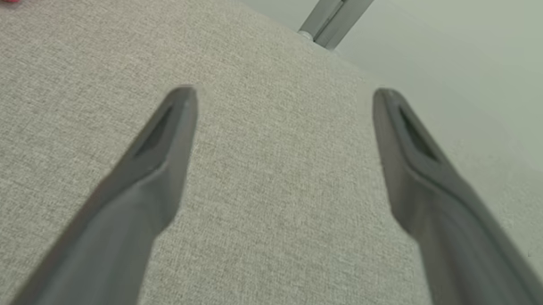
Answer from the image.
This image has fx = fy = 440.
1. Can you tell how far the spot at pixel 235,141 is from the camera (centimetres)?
28
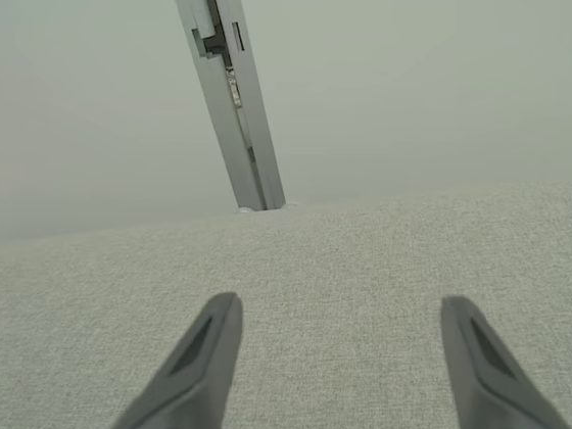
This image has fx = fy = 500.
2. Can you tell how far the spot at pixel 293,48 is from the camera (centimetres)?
69
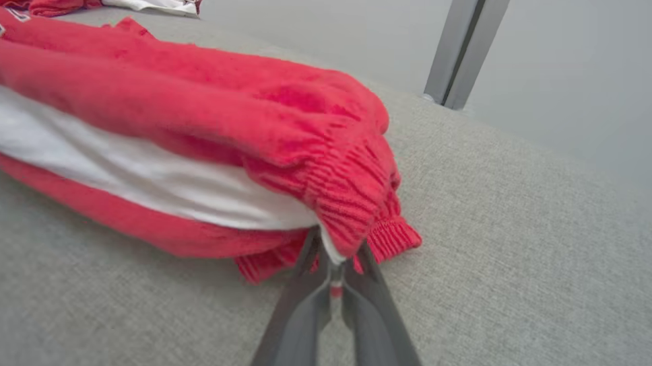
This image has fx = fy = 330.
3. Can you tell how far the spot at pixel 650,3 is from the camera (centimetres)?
40
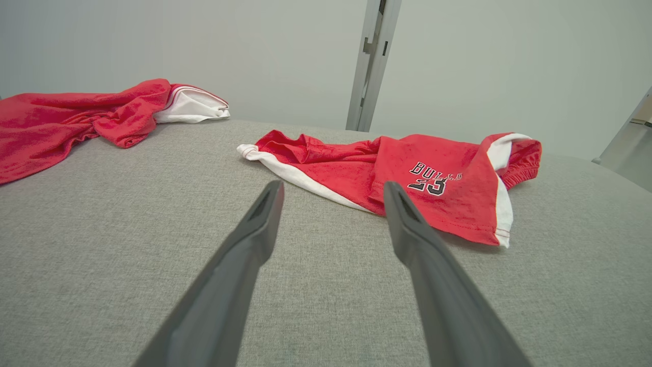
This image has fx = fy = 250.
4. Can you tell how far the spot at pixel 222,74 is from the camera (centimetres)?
65
